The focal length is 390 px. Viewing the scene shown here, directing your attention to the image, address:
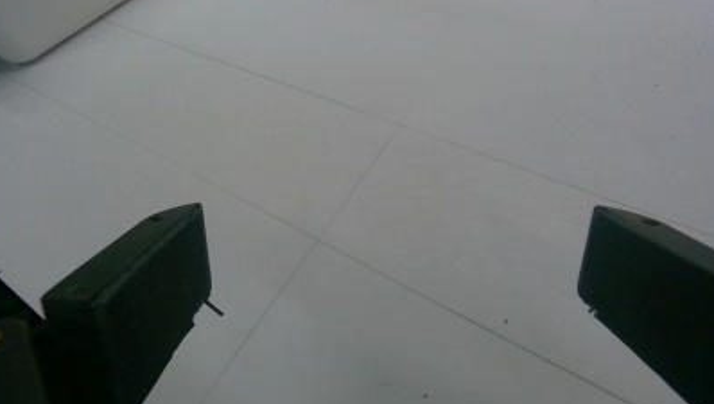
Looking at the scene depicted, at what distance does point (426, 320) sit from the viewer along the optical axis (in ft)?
0.602

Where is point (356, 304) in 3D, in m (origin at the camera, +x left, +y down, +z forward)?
(0.000, 0.050, 0.192)

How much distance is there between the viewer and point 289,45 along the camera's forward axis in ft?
1.013

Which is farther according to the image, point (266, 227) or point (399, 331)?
point (266, 227)

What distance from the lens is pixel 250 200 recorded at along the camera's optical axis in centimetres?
23.3

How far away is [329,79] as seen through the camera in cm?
28.2

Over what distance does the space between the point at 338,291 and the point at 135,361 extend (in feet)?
0.446

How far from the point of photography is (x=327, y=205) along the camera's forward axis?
22.5 cm

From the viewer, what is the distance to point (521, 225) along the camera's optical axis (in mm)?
204

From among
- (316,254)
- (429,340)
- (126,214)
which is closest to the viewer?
(429,340)

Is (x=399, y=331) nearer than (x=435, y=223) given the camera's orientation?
Yes

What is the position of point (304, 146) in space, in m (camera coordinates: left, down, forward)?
(0.034, -0.036, 0.251)

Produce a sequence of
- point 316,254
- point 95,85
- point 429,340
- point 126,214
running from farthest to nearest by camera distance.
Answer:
point 95,85
point 126,214
point 316,254
point 429,340

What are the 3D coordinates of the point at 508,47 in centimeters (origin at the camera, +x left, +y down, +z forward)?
(-10.9, -11.1, 27.8)

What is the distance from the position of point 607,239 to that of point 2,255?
0.306m

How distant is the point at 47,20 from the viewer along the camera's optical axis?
328 millimetres

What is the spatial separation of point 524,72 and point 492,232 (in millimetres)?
126

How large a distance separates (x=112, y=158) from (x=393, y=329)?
22.1cm

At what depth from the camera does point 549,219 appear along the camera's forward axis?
203 mm

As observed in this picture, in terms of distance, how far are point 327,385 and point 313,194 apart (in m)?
0.103

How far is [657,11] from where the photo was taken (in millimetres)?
280

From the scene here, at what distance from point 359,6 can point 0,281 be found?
31.3cm
